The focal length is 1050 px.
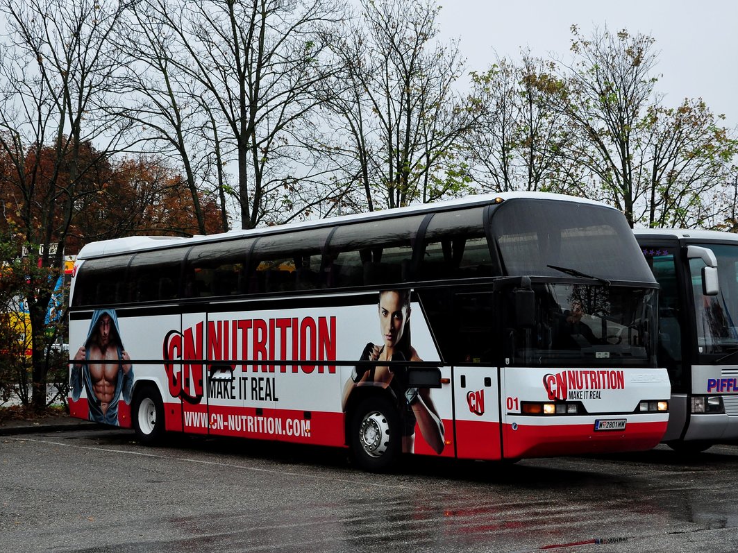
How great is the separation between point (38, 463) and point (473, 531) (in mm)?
8093

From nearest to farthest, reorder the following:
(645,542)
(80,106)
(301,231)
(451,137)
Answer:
(645,542) < (301,231) < (80,106) < (451,137)

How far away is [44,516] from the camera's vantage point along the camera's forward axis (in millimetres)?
9912

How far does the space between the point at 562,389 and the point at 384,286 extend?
2.89 m

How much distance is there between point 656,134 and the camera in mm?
30737

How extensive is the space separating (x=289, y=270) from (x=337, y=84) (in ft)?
37.7

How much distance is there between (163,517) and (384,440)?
4.24 metres

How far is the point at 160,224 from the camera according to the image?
149 feet

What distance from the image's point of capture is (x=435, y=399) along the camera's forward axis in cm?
1275

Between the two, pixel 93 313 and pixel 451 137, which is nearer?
pixel 93 313

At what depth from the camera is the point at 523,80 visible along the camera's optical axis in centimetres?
3171

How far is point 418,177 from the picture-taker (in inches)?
1131

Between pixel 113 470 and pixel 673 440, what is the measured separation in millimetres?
7541

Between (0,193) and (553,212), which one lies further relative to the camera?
(0,193)

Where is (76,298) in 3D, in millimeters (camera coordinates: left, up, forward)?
(5515, -419, 19940)

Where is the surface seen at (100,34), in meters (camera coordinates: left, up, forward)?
(5.92, 5.34, 23.26)

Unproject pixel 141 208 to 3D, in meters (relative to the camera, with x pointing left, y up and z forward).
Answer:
(6.02, 1.80, 27.89)

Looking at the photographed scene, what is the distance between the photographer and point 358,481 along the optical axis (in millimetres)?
12715

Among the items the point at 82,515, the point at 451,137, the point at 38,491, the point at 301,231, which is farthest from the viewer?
the point at 451,137

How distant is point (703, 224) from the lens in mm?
31957

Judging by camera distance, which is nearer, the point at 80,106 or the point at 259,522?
the point at 259,522

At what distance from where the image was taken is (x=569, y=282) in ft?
39.4

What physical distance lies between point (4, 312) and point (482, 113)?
15285 mm
